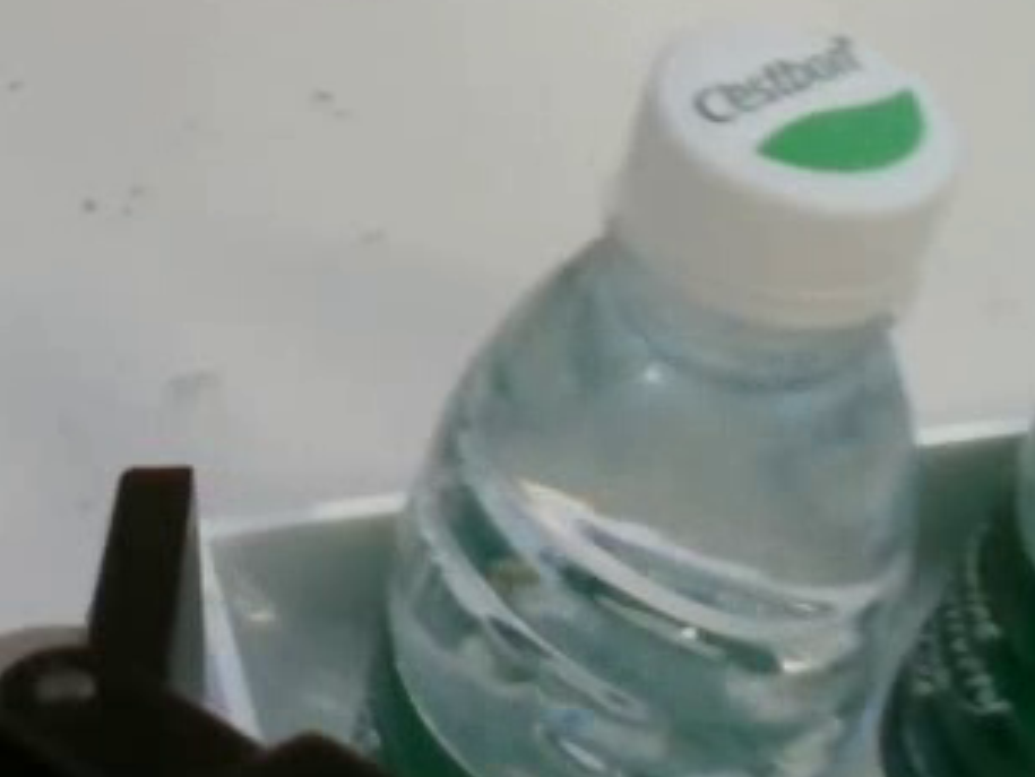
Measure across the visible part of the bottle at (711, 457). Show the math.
Real span ≈ 5.2 cm
Opposite edges: (478, 360), (910, 540)
Apparent span = √((910 − 478)² + (540 − 360)²) = 468 px
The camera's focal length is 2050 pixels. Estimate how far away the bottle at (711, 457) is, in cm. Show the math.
Depth = focal length × real span ÷ apparent span = 2050 × 5.2 ÷ 468 = 22.8 cm
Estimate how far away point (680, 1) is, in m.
0.541
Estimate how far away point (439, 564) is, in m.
0.243
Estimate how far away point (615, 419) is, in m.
0.223
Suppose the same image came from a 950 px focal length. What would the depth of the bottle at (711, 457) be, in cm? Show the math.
Depth = focal length × real span ÷ apparent span = 950 × 5.2 ÷ 468 = 10.6 cm
